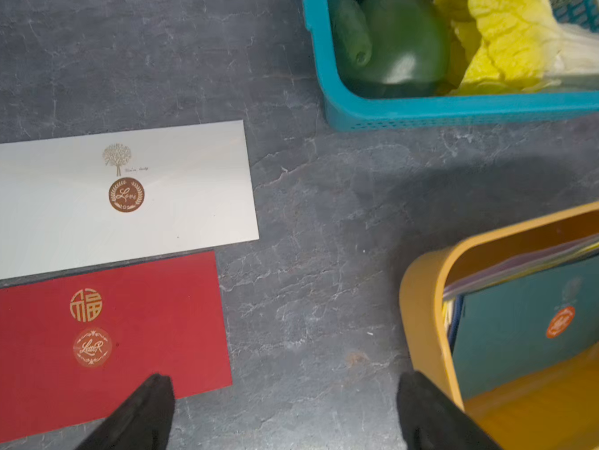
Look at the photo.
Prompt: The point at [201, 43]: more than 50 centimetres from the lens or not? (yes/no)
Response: No.

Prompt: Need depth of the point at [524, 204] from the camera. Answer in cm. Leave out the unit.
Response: 33.4

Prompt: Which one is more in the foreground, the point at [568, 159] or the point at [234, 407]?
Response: point at [234, 407]

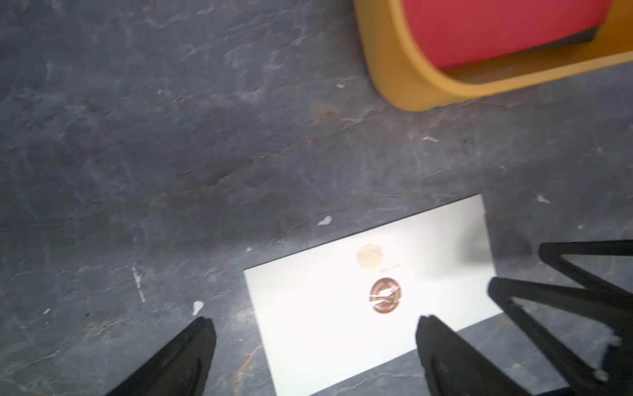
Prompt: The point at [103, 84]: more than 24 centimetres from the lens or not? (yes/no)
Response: No.

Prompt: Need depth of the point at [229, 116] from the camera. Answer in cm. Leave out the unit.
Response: 16.8

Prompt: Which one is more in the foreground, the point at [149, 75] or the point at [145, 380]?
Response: point at [145, 380]

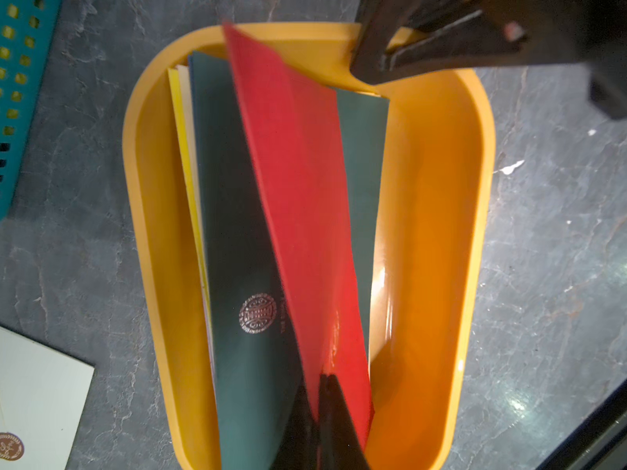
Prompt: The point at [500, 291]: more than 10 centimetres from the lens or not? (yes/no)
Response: Yes.

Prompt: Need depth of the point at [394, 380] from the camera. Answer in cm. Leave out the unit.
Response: 20.6

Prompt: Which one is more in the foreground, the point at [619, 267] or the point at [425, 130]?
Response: point at [425, 130]

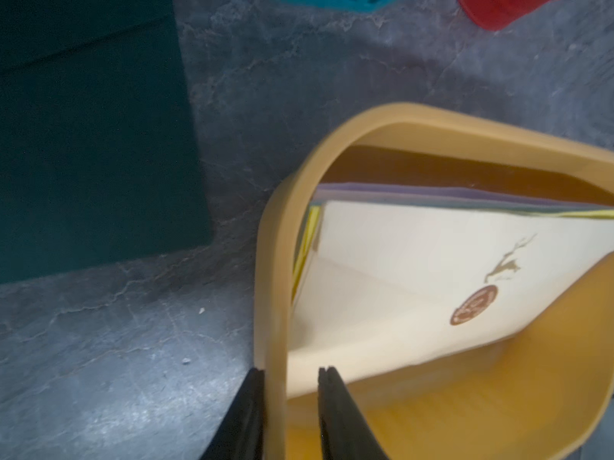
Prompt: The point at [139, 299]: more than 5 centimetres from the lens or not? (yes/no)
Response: Yes.

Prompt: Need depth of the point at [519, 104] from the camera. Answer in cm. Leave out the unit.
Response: 21.6

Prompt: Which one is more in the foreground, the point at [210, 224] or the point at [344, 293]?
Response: point at [344, 293]

